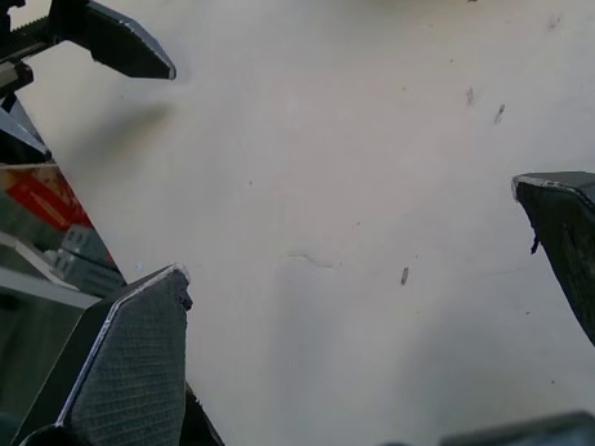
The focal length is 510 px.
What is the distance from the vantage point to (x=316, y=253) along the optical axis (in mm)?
187

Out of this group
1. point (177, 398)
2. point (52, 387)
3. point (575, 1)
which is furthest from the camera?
point (575, 1)

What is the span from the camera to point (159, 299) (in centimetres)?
9.5

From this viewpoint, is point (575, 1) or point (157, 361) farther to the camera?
point (575, 1)

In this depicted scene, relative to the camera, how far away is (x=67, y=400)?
6.4 cm

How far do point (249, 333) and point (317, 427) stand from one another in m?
0.045

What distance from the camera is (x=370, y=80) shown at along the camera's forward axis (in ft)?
0.652

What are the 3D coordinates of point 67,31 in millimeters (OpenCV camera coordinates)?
(-118, -98, 258)

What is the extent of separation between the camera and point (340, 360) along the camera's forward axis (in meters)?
0.166

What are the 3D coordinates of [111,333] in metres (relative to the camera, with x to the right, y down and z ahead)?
(-0.028, 0.017, 0.076)

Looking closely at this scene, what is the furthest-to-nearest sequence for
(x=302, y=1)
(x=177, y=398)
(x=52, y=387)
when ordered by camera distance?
1. (x=302, y=1)
2. (x=177, y=398)
3. (x=52, y=387)

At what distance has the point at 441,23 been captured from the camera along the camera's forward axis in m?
0.188

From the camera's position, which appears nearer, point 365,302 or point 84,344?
point 84,344

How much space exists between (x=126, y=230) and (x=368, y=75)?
140 millimetres

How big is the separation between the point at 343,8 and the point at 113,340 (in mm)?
190

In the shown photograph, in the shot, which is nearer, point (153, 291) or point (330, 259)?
point (153, 291)

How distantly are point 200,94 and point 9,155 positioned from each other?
3.73 inches

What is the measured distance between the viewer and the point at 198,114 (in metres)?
0.254

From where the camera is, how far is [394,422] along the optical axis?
0.485ft

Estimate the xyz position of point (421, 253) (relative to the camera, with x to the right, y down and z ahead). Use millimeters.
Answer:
(40, 10, 161)

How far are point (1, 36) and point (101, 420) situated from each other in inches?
9.20

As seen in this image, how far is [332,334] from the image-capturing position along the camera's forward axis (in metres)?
0.171

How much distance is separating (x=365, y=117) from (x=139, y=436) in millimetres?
148
